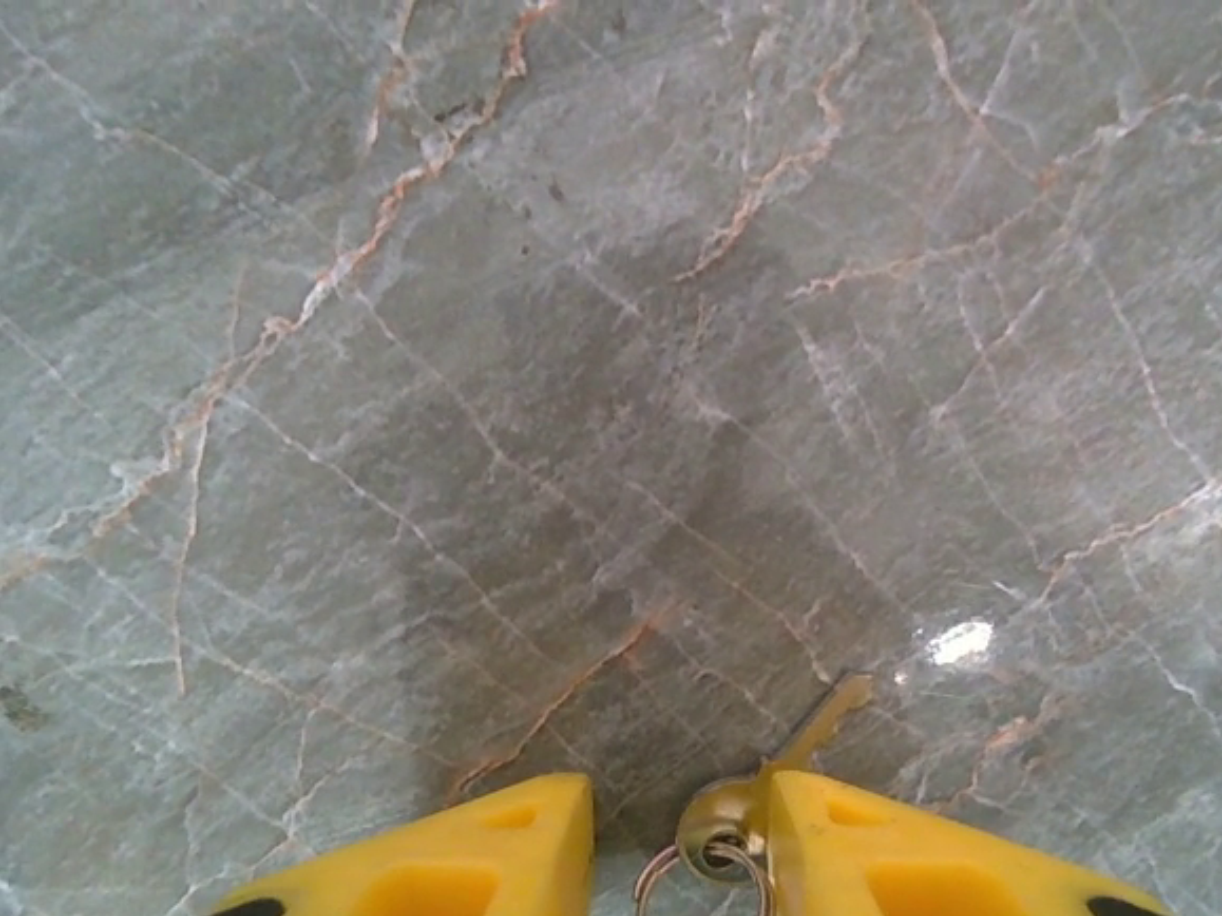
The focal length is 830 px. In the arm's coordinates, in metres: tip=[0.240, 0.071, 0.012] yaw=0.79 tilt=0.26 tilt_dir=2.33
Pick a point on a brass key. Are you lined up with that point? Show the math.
Brass key: pixel (798, 739)
Where the gripper would land: (683, 810)
Offset right in the image ≈ 0.013 m
Offset up in the image ≈ 0.008 m
Image right, in the arm's axes = (cos(yaw), sin(yaw)) = (cos(0.79), sin(0.79)) = (0.704, 0.710)
Image up, in the arm's axes = (-sin(yaw), cos(yaw)) = (-0.710, 0.704)
Move = offset right * image right + offset up * image up = 0.013 * (0.704, 0.710) + 0.008 * (-0.710, 0.704) = (0.003, 0.015) m
Target = tip + move = (0.240, 0.071) + (0.003, 0.015) = (0.243, 0.086) m
Distance to move = sqrt(0.003^2 + 0.015^2) = 0.015 m
Lined up (within 0.02 m)? 0.015 < 0.02, so yes
